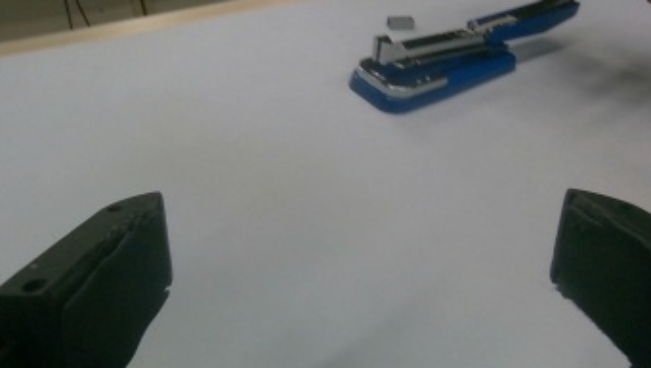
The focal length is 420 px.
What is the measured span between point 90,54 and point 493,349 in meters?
0.355

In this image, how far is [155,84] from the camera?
30.0cm

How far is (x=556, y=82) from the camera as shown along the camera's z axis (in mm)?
318

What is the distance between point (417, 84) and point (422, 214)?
10.6 centimetres

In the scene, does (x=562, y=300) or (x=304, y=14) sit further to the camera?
(x=304, y=14)

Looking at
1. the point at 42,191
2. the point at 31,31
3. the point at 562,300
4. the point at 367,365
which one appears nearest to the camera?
the point at 367,365

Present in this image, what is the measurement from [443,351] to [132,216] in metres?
0.128

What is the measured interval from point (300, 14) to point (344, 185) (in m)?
0.253

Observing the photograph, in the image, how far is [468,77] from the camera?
30.2 cm

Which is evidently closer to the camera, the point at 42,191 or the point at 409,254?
the point at 409,254

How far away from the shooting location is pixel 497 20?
32.2cm

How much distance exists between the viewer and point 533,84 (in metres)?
0.315

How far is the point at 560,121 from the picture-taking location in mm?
278

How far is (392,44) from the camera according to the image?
0.887 ft

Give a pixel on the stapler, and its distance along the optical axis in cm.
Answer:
(447, 54), 29.3 cm

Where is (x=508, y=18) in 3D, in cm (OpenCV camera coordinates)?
(14.5, -13.1, 32.7)

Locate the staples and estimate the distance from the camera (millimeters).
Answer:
(399, 20), 387 millimeters

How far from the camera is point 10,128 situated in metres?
0.256

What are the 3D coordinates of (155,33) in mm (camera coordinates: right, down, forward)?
(-153, -135, 367)
